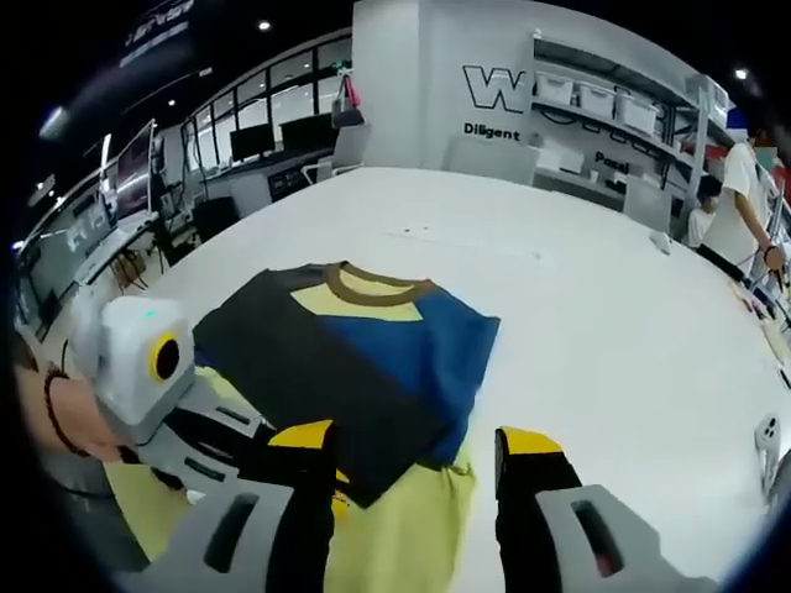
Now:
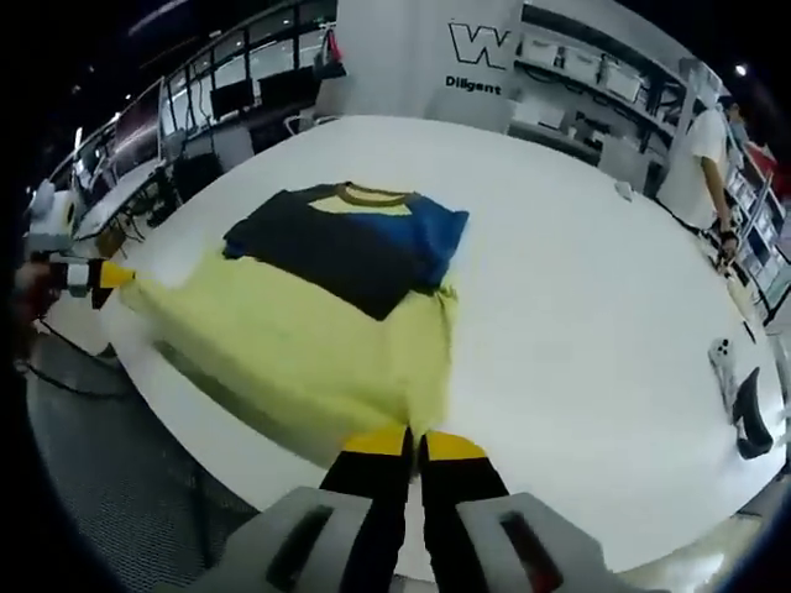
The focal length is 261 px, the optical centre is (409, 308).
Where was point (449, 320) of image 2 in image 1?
[459, 515]
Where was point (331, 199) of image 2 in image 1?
[319, 290]
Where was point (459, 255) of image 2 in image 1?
[483, 390]
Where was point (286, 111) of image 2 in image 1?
[305, 159]
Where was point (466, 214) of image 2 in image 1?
[497, 321]
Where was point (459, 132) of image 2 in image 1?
[480, 187]
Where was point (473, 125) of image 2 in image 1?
[495, 176]
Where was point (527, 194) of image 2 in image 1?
[567, 270]
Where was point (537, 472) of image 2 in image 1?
out of view
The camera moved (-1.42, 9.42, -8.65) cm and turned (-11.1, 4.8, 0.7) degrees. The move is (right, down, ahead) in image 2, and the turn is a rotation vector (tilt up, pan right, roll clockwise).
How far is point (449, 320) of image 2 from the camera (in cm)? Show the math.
In image 1: (459, 515)
Lens distortion: too large to triangulate
Depth by eye ≈ 24.0 cm
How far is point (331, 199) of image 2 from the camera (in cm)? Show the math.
In image 1: (319, 290)
Lens distortion: too large to triangulate
Depth by eye ≈ 37.9 cm
